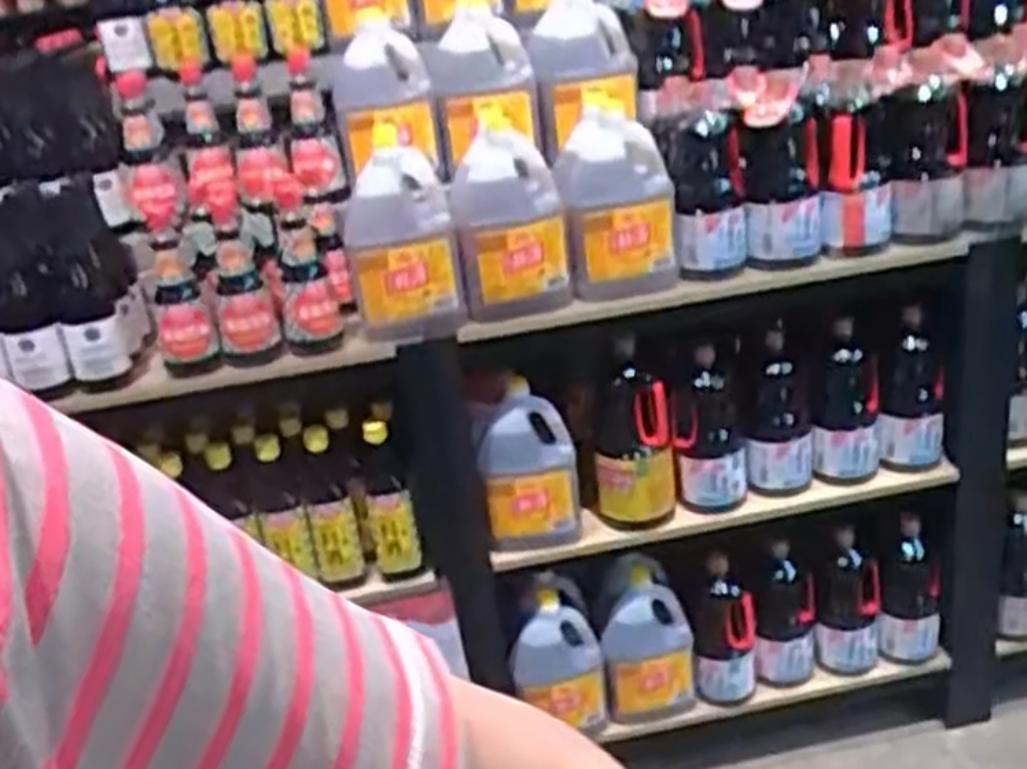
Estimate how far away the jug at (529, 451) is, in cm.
154.9
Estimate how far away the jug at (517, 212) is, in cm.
143.2
